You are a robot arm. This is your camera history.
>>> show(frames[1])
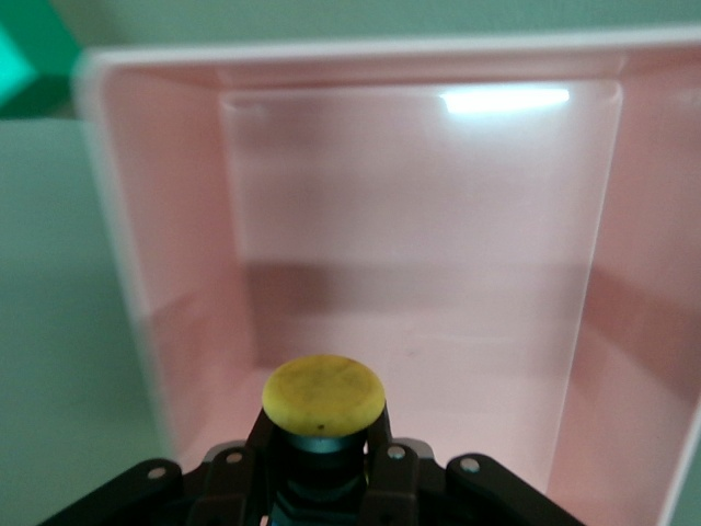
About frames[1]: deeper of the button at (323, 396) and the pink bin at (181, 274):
the pink bin
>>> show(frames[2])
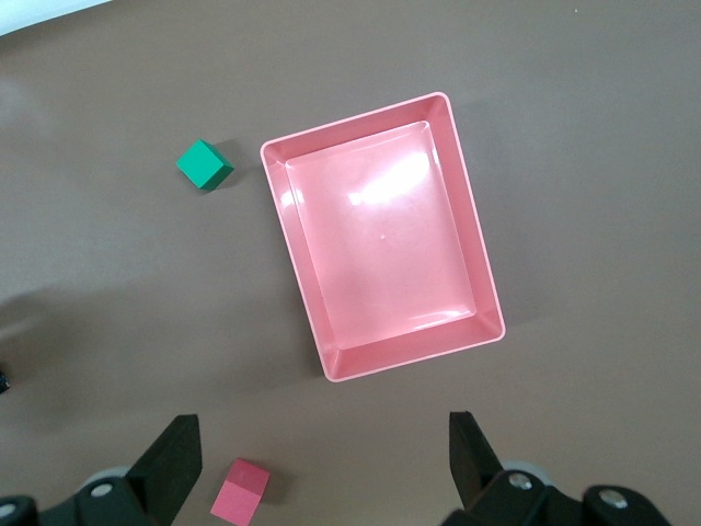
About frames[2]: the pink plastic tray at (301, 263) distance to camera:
57.7 centimetres
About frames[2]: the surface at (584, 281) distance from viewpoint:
62.6 centimetres
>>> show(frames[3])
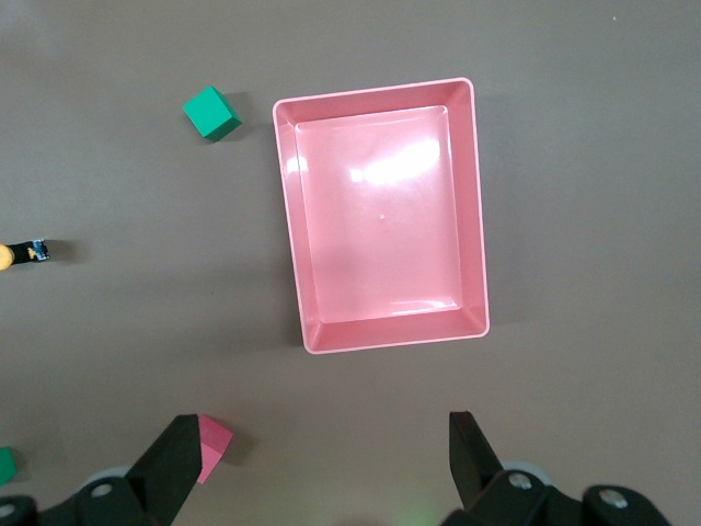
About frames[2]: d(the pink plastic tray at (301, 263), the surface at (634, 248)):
48.6 centimetres
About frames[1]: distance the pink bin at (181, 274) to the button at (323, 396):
12.3 centimetres
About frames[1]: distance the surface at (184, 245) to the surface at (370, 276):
11.2 centimetres
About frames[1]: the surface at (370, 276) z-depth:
27.1 centimetres
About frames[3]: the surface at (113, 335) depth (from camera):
65.8 centimetres
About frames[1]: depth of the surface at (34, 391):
34.2 centimetres
